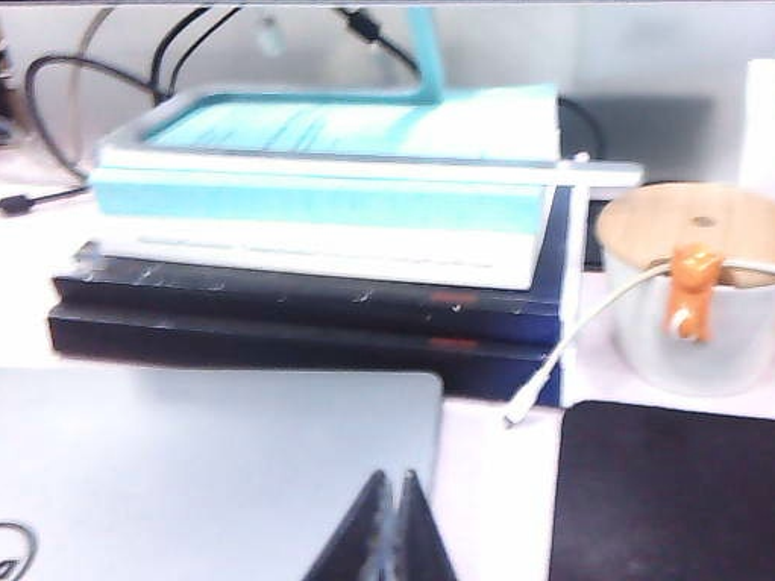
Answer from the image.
Query: Can you see if the lid located at x=737, y=223 is left of the fingertips? True or false?
Result: false
Query: By how much should the gripper move forward to bring its tips level with the lid located at x=737, y=223, in centimetres? Just the number.
Result: 23.4
